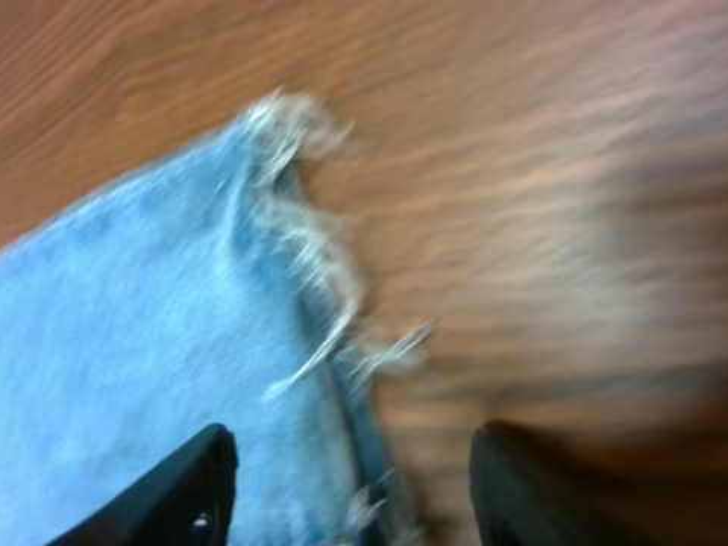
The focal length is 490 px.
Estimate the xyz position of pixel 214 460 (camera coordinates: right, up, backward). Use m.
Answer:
(-0.025, -0.031, -0.082)

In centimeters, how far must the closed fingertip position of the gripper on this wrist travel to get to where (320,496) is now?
3.2

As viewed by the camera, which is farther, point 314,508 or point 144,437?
point 144,437

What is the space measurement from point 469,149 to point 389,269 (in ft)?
0.09

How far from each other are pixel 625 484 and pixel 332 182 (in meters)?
0.08

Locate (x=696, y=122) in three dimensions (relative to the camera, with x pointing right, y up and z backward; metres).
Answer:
(0.050, 0.022, -0.074)

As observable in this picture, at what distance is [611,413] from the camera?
0.274ft

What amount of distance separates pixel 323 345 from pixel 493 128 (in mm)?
59

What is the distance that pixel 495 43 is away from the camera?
88 mm

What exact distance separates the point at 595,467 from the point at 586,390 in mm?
14

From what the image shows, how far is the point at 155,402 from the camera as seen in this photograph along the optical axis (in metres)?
0.15

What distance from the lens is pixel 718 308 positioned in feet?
0.24

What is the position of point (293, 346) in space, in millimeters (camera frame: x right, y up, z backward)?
(-17, -18, -119)

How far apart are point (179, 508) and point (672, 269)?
8.1cm

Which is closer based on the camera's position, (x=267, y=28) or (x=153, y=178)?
(x=267, y=28)

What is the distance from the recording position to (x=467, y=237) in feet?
0.31

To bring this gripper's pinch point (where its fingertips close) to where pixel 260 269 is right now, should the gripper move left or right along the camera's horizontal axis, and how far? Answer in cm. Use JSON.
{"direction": "left", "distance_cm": 2.4}

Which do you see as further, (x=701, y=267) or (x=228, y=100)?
(x=228, y=100)

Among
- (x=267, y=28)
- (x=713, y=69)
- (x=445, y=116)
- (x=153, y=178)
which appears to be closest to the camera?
(x=713, y=69)

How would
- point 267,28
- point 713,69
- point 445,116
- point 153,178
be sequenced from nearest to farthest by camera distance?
point 713,69
point 445,116
point 267,28
point 153,178

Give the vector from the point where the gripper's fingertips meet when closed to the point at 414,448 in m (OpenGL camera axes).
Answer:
(0.013, -0.003, -0.009)

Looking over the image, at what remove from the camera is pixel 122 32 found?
5.62 inches

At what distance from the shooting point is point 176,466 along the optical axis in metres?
0.07

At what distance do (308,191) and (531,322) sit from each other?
0.06m

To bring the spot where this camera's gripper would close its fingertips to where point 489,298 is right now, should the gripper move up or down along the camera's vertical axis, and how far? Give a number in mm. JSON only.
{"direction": "up", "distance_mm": 30}

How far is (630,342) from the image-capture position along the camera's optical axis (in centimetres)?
8.1

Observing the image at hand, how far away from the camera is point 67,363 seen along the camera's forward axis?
17.7 centimetres
